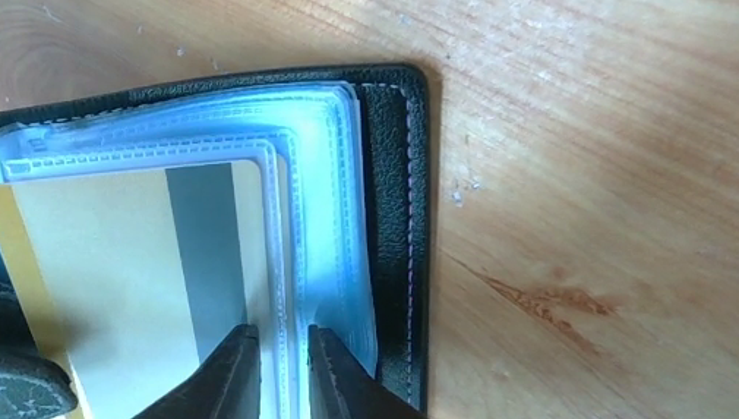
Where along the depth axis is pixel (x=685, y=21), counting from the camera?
94 millimeters
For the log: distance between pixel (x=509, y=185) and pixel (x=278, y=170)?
43 millimeters
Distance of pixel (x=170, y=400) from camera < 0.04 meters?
No
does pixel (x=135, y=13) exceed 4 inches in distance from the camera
Yes
